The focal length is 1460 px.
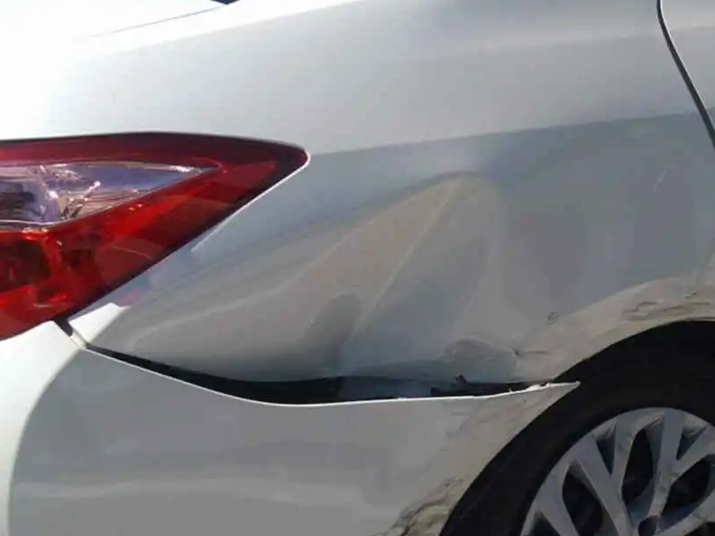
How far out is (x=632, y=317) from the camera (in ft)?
6.62

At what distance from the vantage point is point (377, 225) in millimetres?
1809

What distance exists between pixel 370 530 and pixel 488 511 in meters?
0.20

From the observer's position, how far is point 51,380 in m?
1.73

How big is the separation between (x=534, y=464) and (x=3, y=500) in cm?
72

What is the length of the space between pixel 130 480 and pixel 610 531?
782mm

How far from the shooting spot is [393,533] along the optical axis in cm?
194

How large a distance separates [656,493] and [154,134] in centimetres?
96

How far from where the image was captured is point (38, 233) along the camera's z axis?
1.73 m

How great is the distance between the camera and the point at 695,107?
2.02 metres

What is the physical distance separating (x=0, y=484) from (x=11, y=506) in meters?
0.03

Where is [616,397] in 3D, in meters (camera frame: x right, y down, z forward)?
(0.38, 0.19, 2.10)

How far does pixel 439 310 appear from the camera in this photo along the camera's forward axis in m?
1.86

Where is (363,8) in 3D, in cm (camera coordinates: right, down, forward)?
(1, -33, 188)

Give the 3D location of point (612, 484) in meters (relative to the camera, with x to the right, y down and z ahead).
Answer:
(0.38, 0.32, 2.14)

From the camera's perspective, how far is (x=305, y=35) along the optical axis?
6.06 ft

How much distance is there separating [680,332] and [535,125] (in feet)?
1.43

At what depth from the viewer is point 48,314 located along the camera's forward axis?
174 cm
